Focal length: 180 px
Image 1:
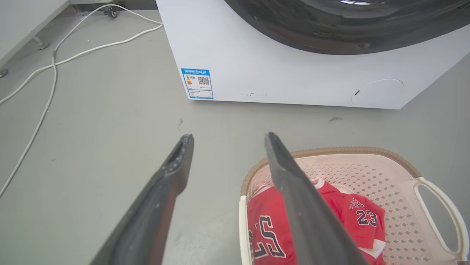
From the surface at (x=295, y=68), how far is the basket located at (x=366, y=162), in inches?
~9.3 inches

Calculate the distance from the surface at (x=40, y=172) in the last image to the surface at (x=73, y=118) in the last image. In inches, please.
~7.0 inches

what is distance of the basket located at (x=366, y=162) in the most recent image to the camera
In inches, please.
~12.7 inches

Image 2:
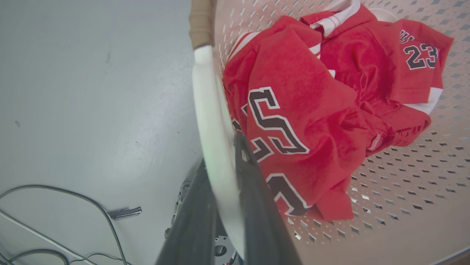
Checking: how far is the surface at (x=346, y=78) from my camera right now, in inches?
~8.3 inches

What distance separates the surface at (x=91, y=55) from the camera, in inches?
~13.2 inches

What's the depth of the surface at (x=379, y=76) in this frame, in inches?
~8.5 inches

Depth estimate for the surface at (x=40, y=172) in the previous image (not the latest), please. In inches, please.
~18.0 inches

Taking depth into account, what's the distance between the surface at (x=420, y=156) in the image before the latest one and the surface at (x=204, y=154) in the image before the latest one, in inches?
~22.8 inches

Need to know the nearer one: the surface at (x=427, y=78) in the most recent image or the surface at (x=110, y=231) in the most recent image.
the surface at (x=427, y=78) in the most recent image

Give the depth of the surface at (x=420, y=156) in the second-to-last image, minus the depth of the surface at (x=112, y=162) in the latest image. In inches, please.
2.6 inches

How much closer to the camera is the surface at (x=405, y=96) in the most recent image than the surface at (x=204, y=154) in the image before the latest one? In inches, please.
10.5 inches

